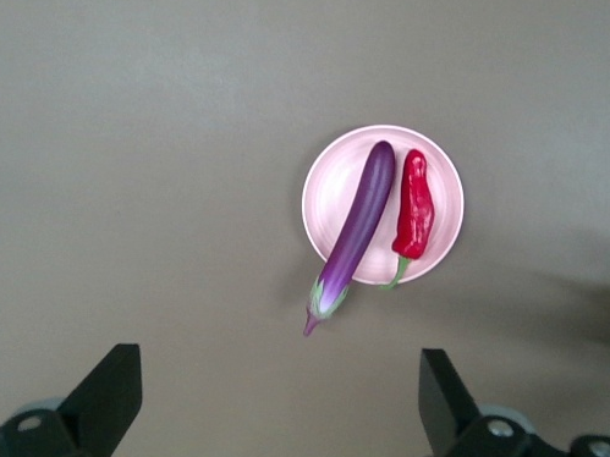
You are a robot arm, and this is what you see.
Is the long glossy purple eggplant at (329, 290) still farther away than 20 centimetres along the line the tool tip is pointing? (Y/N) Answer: Y
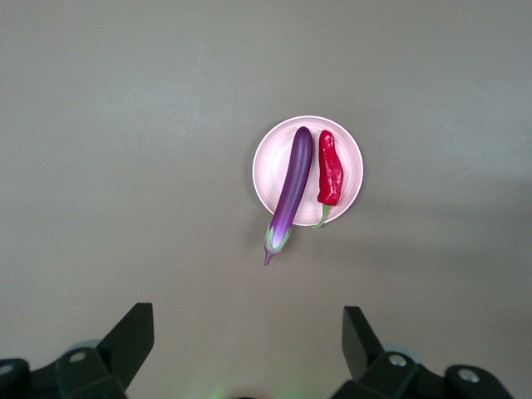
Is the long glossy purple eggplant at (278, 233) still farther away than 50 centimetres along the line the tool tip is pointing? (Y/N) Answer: N
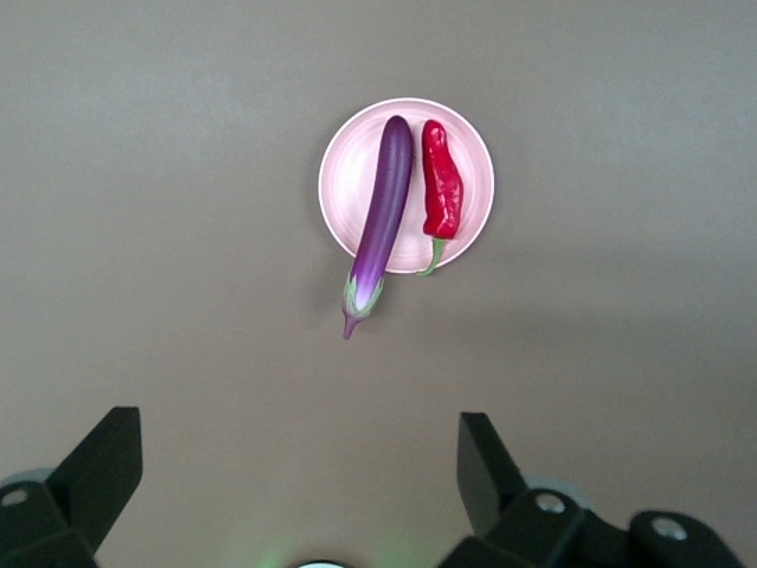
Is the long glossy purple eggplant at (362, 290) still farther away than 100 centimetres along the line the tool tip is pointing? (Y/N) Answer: N
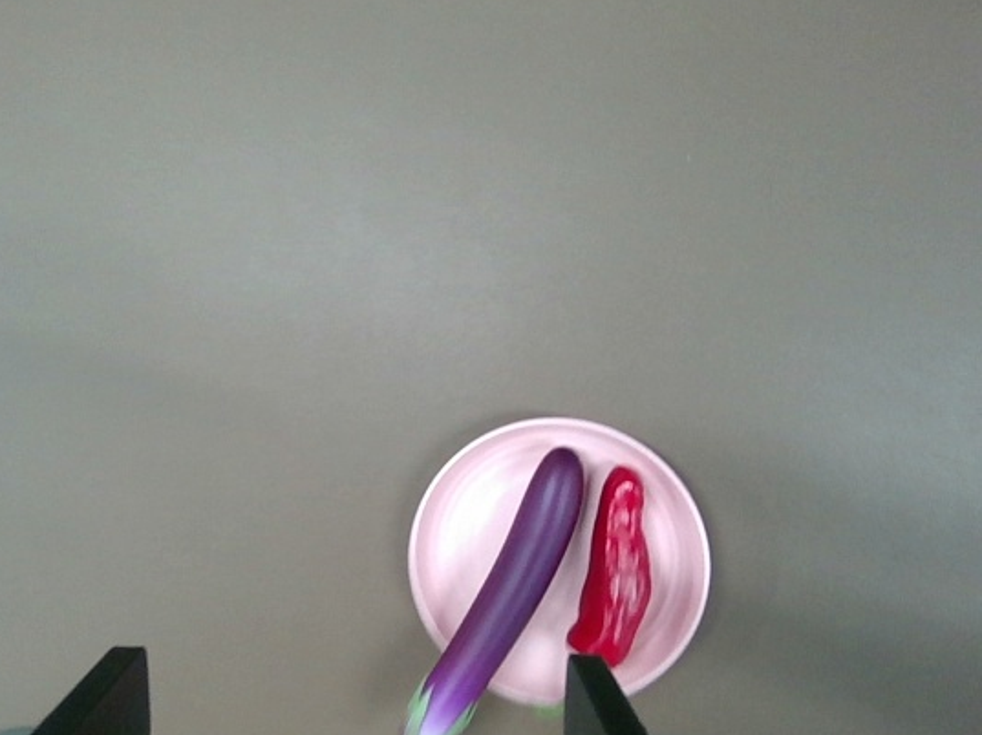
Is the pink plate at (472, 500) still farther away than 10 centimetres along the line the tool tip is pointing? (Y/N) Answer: Y
